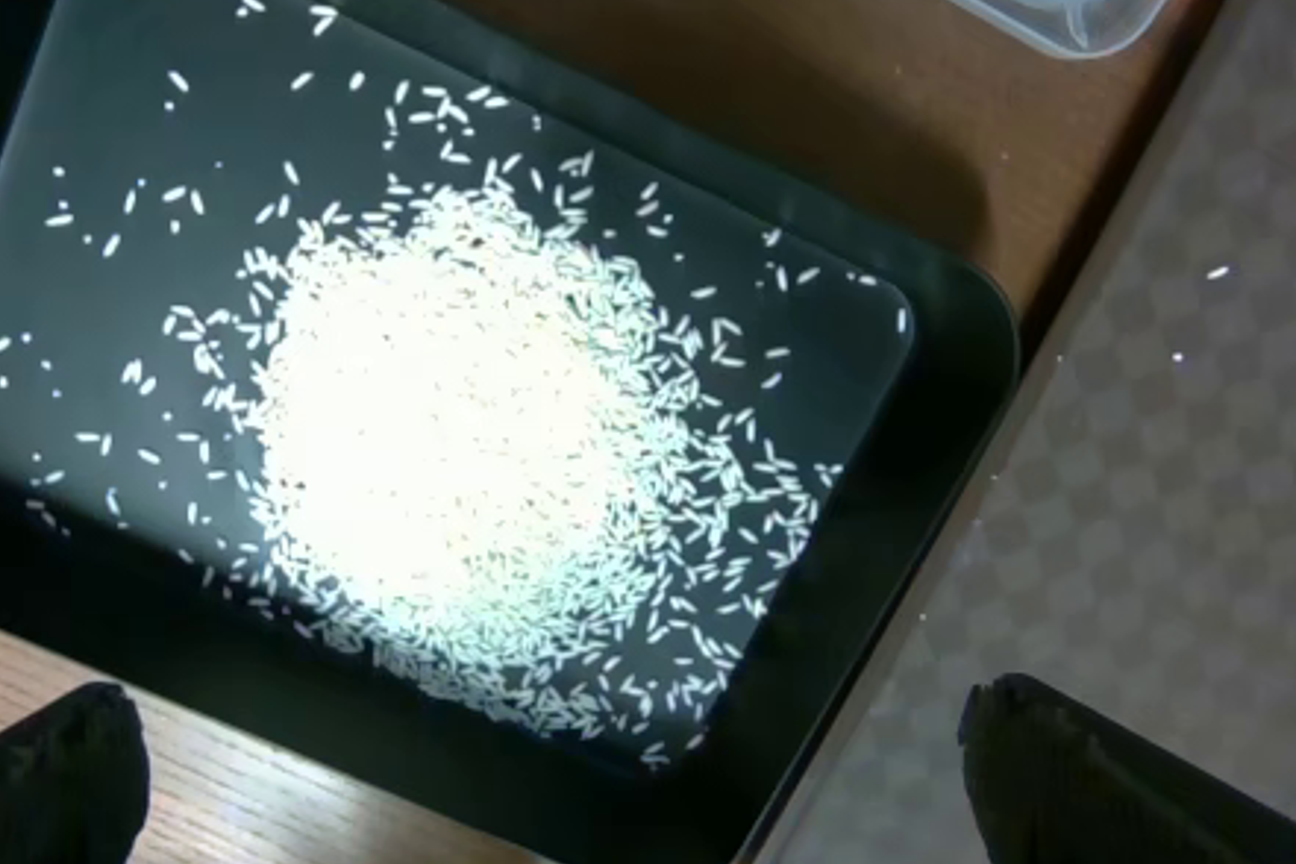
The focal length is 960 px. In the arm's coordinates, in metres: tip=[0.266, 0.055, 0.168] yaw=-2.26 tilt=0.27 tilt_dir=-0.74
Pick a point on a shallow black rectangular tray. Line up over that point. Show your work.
Shallow black rectangular tray: at (648, 830)
Going straight down, the gripper lands at: (535, 401)
Gap right in the picture ≈ 0.034 m
Gap up in the picture ≈ -0.124 m
Picture right, in the arm's axes = (cos(yaw), sin(yaw)) = (cos(-2.26), sin(-2.26)) = (-0.636, -0.772)
Picture up, in the arm's axes = (-sin(yaw), cos(yaw)) = (0.772, -0.636)
Move = gap right × picture right + gap up × picture up = 0.034 × (-0.636, -0.772) + (-0.124) × (0.772, -0.636) = (-0.117, 0.053) m
New position = tip + move = (0.266, 0.055) + (-0.117, 0.053) = (0.149, 0.108) m
Distance to move = √((-0.117)² + 0.053²) = 0.128 m
Lined up before the move (within 0.02 m)? 0.128 ≥ 0.02, so no
